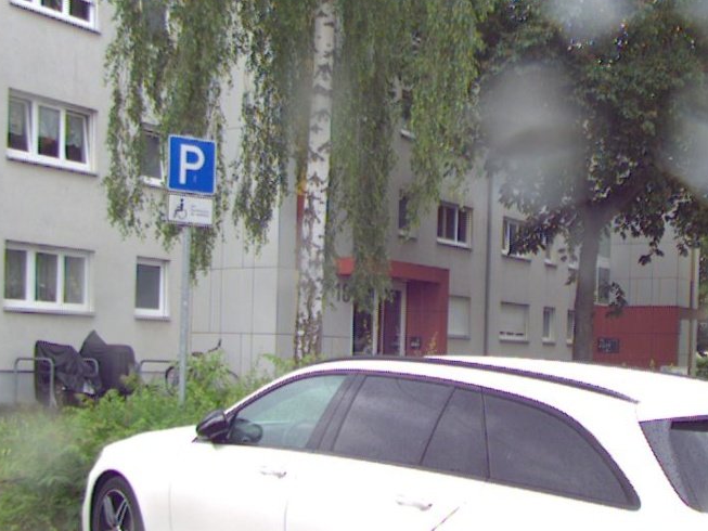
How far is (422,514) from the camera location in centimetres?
435

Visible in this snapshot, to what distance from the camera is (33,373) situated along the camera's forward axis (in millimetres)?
19953

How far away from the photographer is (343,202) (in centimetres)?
1539

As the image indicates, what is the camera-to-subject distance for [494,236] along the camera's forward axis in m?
34.1

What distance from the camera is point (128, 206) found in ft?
41.0

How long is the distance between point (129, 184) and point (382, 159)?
4302mm

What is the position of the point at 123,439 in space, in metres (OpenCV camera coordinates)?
(-1.43, 1.04, 6.63)

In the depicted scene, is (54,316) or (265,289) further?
(265,289)

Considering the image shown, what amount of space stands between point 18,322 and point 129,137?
8376 mm

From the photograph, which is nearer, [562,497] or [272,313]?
[562,497]

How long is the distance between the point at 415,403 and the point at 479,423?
33 cm

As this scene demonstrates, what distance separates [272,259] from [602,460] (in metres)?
18.3

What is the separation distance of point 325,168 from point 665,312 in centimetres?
2629

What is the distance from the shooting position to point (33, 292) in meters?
20.2

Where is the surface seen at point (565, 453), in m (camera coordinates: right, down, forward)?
(0.83, 0.71, 4.14)

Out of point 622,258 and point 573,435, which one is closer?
point 573,435

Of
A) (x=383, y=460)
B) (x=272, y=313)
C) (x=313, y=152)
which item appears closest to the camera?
(x=383, y=460)

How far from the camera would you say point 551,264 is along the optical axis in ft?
123

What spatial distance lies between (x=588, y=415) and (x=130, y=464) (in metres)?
3.18

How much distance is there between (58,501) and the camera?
7.27 m

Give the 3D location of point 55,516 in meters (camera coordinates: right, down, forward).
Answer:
(-2.04, 1.66, 7.32)

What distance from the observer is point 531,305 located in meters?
36.1

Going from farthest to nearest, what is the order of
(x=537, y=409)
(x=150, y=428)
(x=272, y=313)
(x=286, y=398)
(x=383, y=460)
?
1. (x=272, y=313)
2. (x=150, y=428)
3. (x=286, y=398)
4. (x=383, y=460)
5. (x=537, y=409)
